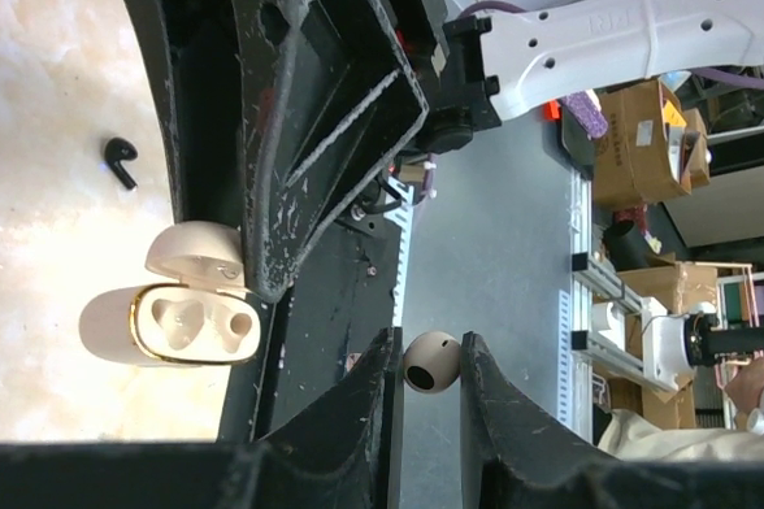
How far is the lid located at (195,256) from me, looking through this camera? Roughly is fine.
Maybe 0.15 meters.
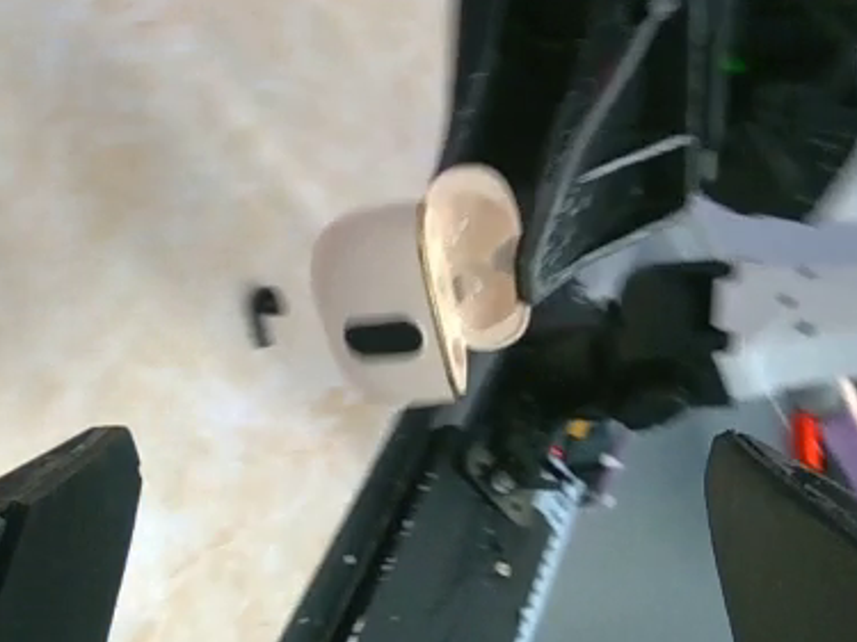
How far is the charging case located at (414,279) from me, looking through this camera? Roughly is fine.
Maybe 0.23 meters.
